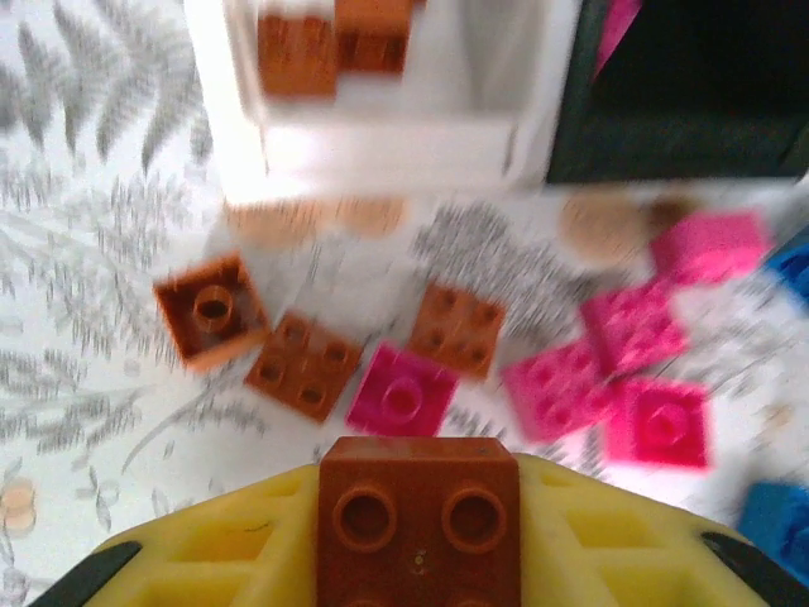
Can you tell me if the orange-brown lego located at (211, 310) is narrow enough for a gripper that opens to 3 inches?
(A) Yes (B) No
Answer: (A) Yes
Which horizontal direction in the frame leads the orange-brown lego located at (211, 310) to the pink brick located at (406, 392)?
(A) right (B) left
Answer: (A) right
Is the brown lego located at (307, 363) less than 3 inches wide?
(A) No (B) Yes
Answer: (B) Yes
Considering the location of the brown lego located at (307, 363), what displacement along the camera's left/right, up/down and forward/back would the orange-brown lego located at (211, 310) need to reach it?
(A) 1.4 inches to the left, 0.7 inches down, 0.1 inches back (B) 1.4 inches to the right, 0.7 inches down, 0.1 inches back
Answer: (B) 1.4 inches to the right, 0.7 inches down, 0.1 inches back
